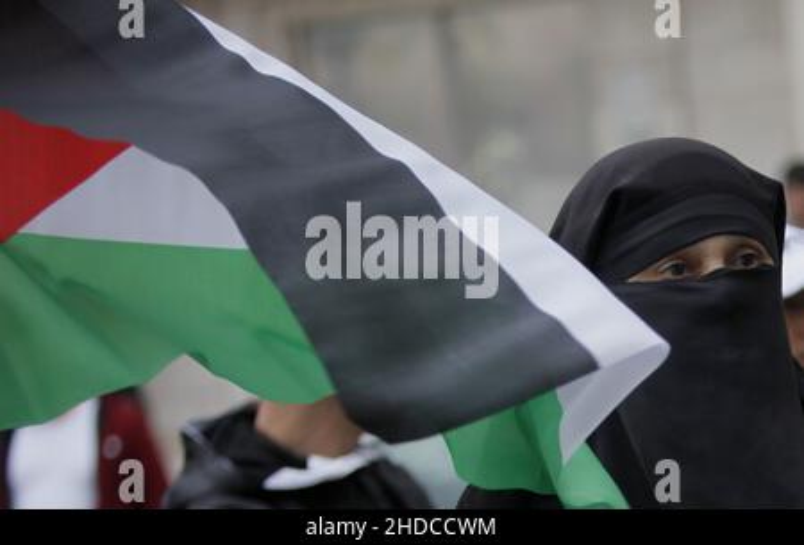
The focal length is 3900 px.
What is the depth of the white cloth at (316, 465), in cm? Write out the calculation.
Edges: (269, 490), (383, 444)
True size ~ 25.4 cm
Size in the image = sqrt((383 - 269)**2 + (490 - 444)**2) = 123 px
Depth = focal length * true size / size in the image = 3900 * 25.4 / 123 = 805.4 cm
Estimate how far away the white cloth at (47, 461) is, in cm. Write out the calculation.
Edges: (88, 400), (87, 509)
True size ~ 28.7 cm
Size in the image = sqrt((88 - 87)**2 + (509 - 400)**2) = 109 px
Depth = focal length * true size / size in the image = 3900 * 28.7 / 109 = 1026.9 cm
